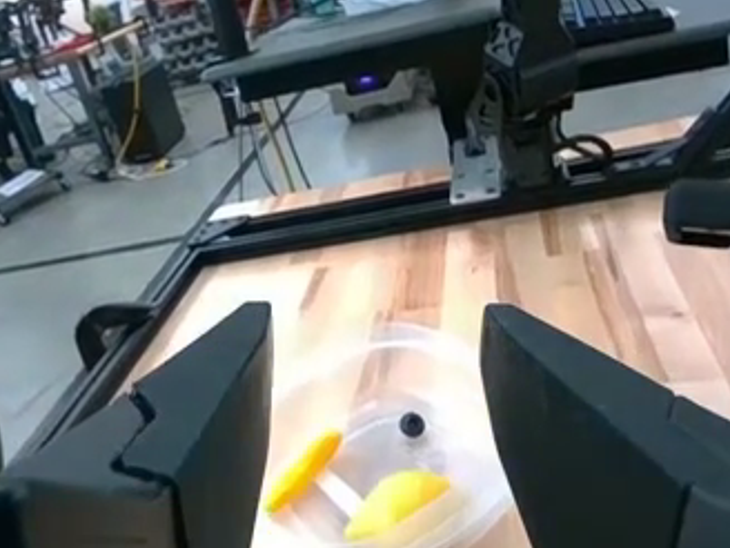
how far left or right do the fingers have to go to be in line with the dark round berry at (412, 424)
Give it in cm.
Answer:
right by 5.2 cm
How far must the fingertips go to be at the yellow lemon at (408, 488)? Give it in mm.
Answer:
278 mm
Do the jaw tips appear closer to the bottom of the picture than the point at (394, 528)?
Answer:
no
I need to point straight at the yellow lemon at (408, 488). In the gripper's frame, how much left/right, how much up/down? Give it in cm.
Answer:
right by 3.7 cm, then down by 19.8 cm
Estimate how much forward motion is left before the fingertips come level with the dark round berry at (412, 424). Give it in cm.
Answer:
28.2 cm
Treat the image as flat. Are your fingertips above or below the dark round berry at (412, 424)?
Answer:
above
